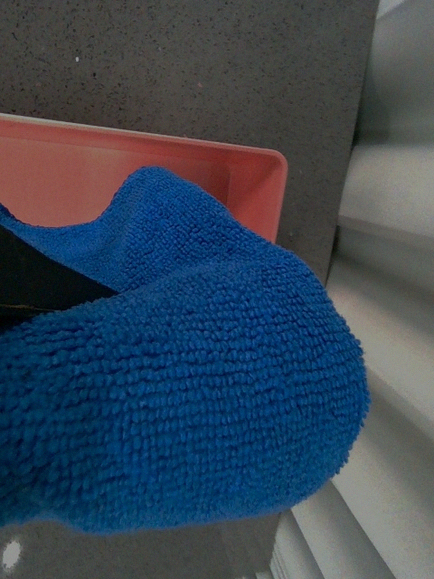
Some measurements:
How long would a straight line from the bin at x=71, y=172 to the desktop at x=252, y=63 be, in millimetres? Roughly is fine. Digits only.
201
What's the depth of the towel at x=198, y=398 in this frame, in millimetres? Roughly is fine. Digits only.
66
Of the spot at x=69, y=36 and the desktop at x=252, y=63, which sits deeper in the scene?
desktop at x=252, y=63
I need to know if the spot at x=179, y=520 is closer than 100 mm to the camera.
Yes
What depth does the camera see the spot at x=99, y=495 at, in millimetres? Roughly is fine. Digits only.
61
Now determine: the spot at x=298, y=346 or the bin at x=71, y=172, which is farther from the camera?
bin at x=71, y=172
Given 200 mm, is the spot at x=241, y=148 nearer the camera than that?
No
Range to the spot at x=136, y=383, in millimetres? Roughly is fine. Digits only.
63
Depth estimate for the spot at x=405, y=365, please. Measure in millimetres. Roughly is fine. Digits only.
322
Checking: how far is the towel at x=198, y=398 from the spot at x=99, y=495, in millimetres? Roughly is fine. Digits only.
23
